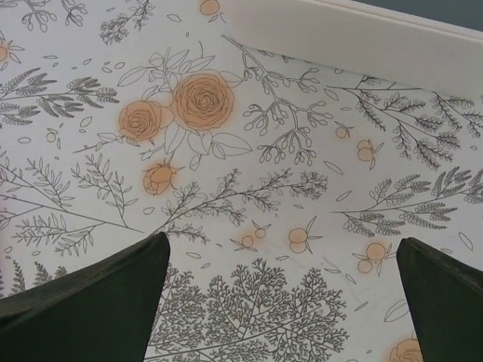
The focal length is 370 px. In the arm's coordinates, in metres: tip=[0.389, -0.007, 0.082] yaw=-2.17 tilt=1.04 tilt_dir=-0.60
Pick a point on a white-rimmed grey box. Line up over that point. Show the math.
White-rimmed grey box: at (396, 23)
Going straight down, the gripper lands at: (285, 251)
Error right in the picture ≈ 0.057 m
Error up in the picture ≈ 0.112 m
Picture right, in the arm's axes = (cos(yaw), sin(yaw)) = (cos(-2.17), sin(-2.17)) = (-0.564, -0.826)
Picture up, in the arm's axes = (-sin(yaw), cos(yaw)) = (0.826, -0.564)
Move = error right × picture right + error up × picture up = 0.057 × (-0.564, -0.826) + 0.112 × (0.826, -0.564) = (0.060, -0.110) m
Goal = tip + move = (0.389, -0.007) + (0.060, -0.110) = (0.449, -0.117) m
Length of the move = √(0.060² + (-0.110)²) = 0.125 m
Lined up before the move (within 0.02 m)? 0.125 ≥ 0.02, so no
